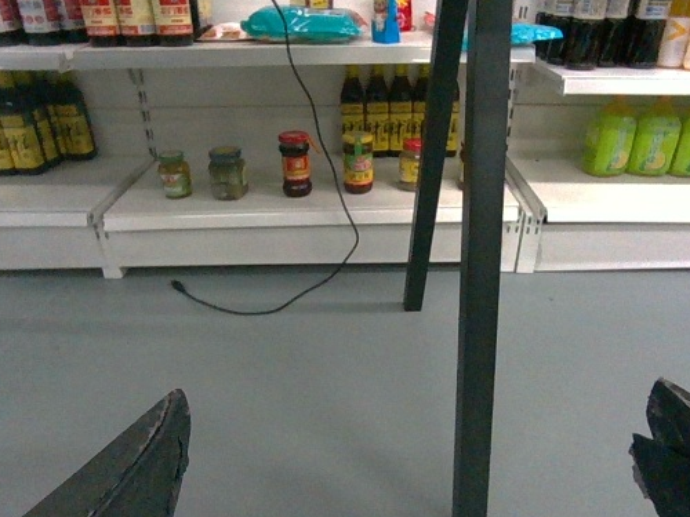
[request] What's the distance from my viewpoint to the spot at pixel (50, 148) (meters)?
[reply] 1.45
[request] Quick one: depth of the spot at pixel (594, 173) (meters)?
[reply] 1.35
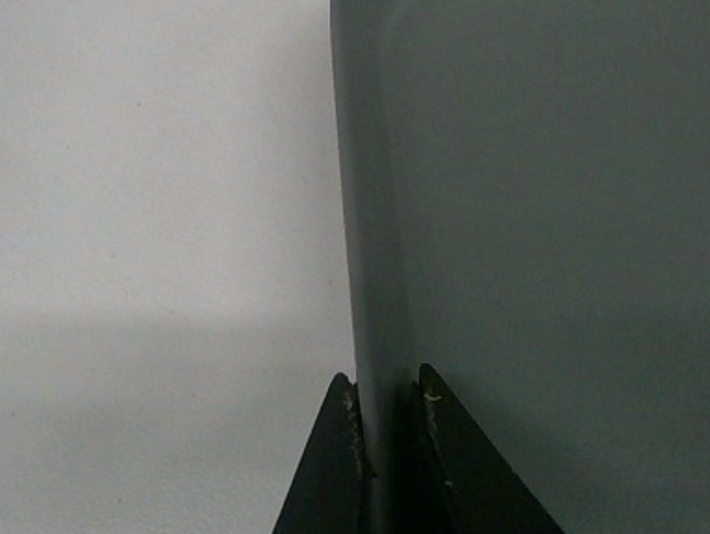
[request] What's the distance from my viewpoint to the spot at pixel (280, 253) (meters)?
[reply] 0.13
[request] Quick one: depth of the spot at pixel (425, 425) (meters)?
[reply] 0.09
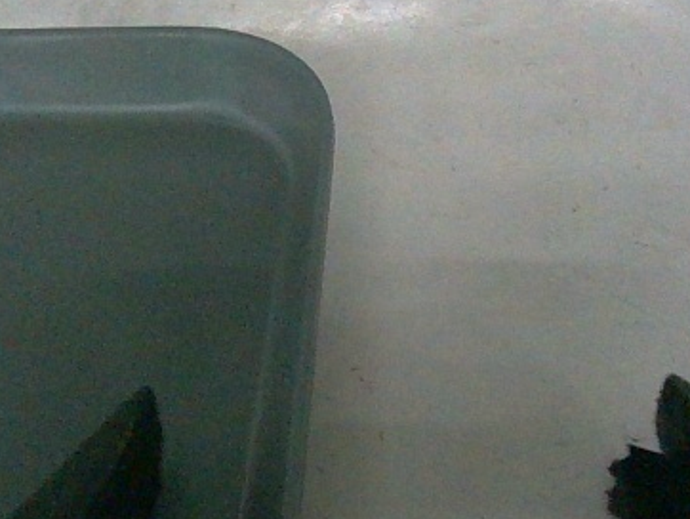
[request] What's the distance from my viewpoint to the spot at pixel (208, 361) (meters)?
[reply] 0.12
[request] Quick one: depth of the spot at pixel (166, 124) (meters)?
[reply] 0.16
